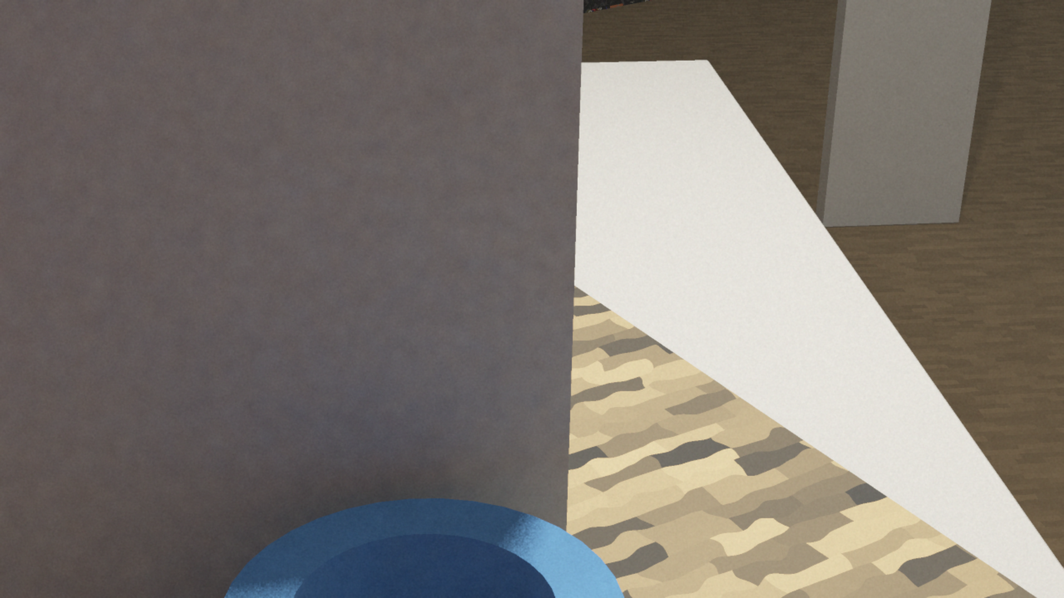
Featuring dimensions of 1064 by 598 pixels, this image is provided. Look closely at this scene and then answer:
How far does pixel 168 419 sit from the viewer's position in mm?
492

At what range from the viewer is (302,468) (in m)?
0.510

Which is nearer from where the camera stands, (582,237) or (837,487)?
(837,487)

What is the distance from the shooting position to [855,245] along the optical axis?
2.566 meters

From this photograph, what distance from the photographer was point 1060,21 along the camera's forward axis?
12.159 ft

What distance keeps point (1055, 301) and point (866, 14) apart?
20.35 inches

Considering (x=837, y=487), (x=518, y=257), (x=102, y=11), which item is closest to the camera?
(x=102, y=11)

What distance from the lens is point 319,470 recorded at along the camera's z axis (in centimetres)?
51.1

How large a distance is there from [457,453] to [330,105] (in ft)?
0.413

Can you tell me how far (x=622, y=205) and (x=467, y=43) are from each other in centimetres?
39.0

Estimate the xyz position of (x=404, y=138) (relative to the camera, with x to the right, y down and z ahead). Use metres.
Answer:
(-0.037, -0.047, 0.468)

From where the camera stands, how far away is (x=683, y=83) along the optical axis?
40.22 inches

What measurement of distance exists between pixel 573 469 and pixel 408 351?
0.134 meters

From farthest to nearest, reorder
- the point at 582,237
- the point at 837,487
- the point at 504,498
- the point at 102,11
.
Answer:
the point at 582,237
the point at 837,487
the point at 504,498
the point at 102,11

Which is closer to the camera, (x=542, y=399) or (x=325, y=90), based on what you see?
(x=325, y=90)

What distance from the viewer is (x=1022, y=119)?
3108 millimetres

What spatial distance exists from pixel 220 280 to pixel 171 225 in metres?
0.022

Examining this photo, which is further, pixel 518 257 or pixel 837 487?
pixel 837 487

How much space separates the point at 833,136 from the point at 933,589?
2061 millimetres

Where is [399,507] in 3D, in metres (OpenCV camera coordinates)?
(-0.041, 0.065, 0.502)

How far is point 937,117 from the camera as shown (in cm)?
255.8

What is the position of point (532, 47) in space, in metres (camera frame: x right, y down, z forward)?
(0.000, -0.072, 0.464)

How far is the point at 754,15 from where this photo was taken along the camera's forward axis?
3705 millimetres
